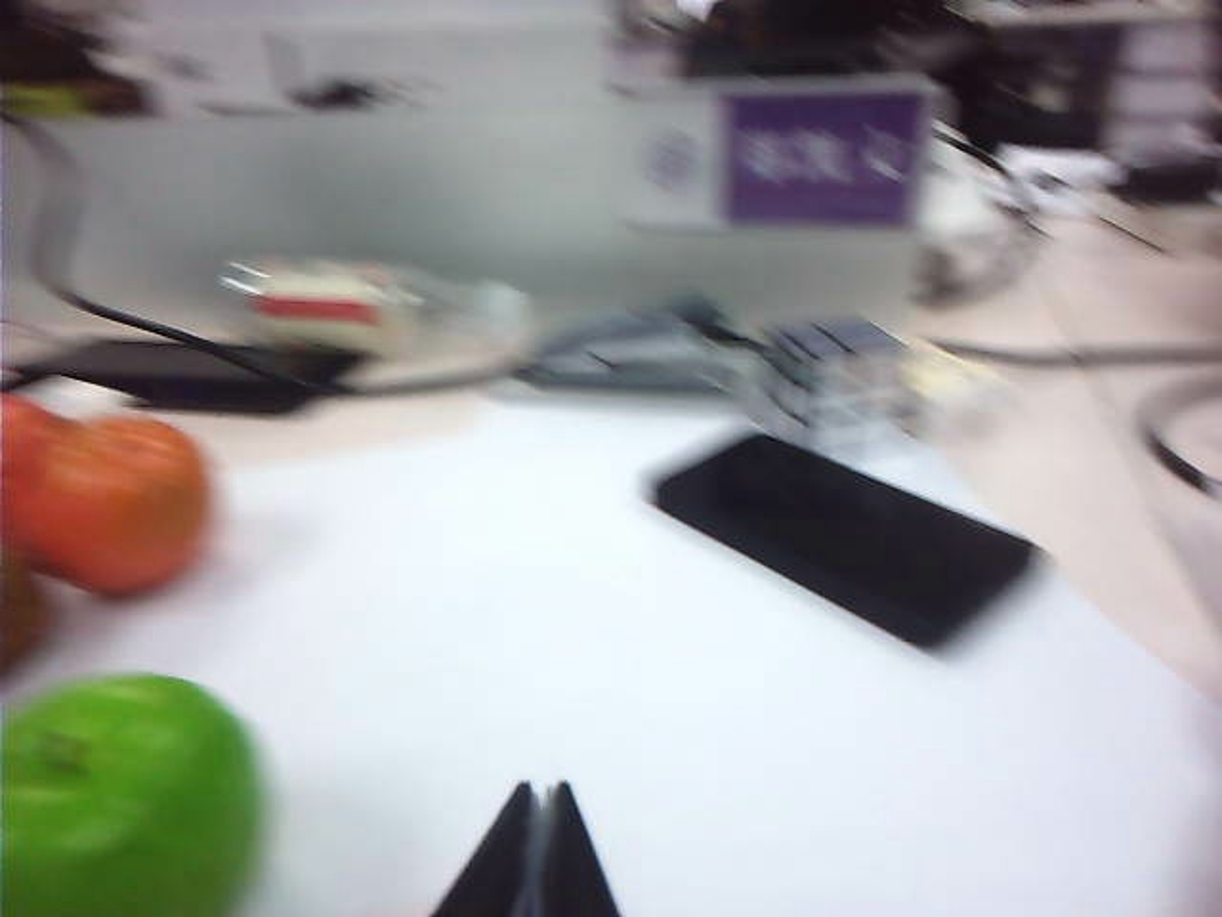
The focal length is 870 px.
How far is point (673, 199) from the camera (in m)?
0.560
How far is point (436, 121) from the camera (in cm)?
58.2
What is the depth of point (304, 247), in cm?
65.9
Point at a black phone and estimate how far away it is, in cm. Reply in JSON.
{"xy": [898, 558], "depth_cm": 35.9}
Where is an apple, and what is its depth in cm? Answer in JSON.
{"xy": [134, 793], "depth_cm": 20.6}
